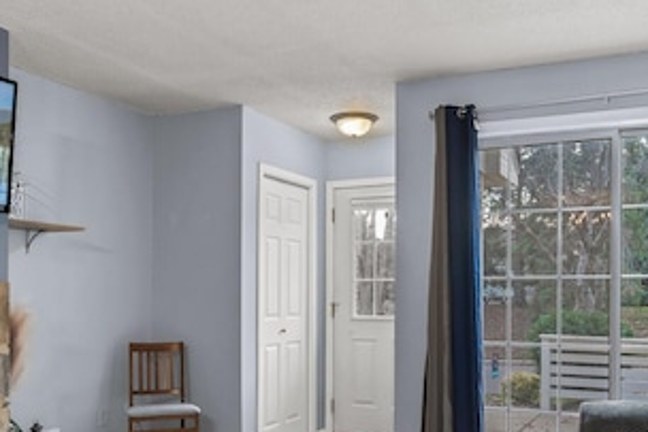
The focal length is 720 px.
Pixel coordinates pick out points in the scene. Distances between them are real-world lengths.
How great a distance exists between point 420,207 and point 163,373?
7.20 feet

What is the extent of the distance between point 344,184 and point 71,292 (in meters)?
2.35

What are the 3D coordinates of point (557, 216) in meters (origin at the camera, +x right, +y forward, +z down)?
(1.37, 4.18, 0.00)

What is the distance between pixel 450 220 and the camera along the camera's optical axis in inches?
166

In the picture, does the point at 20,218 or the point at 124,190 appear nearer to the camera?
the point at 20,218

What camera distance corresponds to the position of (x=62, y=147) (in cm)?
475

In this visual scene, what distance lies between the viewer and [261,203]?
17.4ft

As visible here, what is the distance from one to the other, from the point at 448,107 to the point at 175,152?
213cm

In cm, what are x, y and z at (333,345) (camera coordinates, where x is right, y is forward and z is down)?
(9, 602, 110)

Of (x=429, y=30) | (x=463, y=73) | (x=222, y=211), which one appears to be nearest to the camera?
(x=429, y=30)

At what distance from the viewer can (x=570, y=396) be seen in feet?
13.2

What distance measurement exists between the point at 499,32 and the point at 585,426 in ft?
6.45

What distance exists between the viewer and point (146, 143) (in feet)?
17.9

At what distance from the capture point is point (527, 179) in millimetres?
4285

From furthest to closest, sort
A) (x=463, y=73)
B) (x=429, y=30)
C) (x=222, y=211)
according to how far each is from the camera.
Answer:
(x=222, y=211) → (x=463, y=73) → (x=429, y=30)

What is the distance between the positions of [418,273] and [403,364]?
1.87ft

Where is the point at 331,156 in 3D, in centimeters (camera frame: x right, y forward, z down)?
(7, 618, -49)

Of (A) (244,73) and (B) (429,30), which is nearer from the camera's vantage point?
(B) (429,30)

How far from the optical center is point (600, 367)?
394cm

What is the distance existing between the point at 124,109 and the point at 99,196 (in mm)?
692

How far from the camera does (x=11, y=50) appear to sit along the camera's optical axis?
418 centimetres

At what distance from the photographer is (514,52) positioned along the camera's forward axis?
398 centimetres

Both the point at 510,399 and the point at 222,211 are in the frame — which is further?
the point at 222,211
